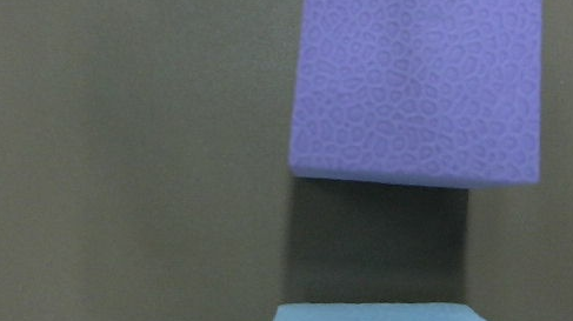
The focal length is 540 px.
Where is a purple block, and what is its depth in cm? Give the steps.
Pixel: (417, 89)
Edge pixels: (299, 52), (540, 71)
Size in the image = sqrt((540 - 299)**2 + (71 - 52)**2) = 242 px
True size ~ 6.1 cm
Depth = focal length * true size / size in the image = 540 * 6.1 / 242 = 13.6 cm
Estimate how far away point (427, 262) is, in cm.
18.7
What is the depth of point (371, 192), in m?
0.19
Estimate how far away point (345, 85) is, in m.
0.14
